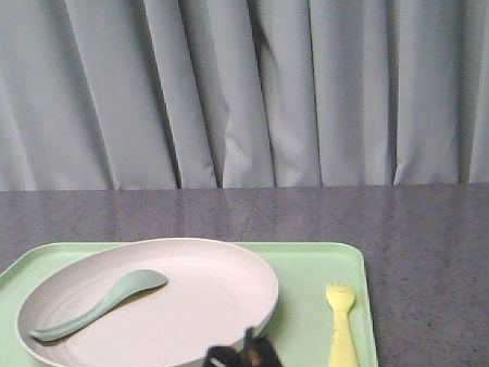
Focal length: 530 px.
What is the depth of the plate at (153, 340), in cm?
43.7
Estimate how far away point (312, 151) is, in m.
0.780
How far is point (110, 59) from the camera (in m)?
0.755
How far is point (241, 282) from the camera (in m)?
0.514
